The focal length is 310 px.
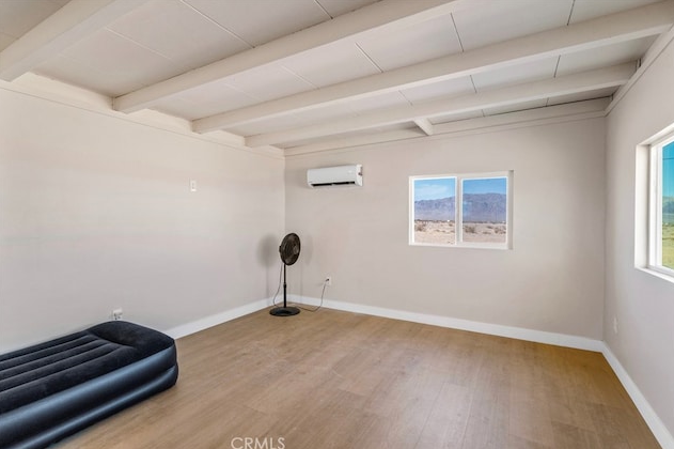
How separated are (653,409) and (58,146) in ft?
15.4

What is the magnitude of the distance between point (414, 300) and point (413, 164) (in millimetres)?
1757

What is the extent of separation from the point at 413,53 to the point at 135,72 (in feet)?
6.87

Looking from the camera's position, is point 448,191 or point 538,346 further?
point 448,191

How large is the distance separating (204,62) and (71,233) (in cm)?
186

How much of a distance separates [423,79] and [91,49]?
7.48 feet

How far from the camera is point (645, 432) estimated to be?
191 centimetres

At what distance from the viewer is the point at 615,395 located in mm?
2303

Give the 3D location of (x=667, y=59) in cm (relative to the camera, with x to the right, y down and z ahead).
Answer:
(192, -96, 181)

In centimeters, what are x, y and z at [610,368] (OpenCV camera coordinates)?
(239, 125, 271)

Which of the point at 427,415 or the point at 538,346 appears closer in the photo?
the point at 427,415

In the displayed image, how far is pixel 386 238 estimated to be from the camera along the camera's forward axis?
421 cm

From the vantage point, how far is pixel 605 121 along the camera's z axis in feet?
9.85

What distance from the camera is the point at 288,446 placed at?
71.7 inches

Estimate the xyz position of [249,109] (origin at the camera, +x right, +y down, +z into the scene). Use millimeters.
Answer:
(-877, -1152, 3129)

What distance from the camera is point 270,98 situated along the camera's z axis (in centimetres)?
293

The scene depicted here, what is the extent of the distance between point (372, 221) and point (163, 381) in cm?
292

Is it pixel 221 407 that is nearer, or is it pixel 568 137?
pixel 221 407

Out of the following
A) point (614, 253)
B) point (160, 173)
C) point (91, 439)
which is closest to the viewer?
point (91, 439)

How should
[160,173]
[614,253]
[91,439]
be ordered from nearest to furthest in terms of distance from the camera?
1. [91,439]
2. [614,253]
3. [160,173]

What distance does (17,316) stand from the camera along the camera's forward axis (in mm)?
2361

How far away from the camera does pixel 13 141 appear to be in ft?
7.70

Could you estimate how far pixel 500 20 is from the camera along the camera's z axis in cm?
177
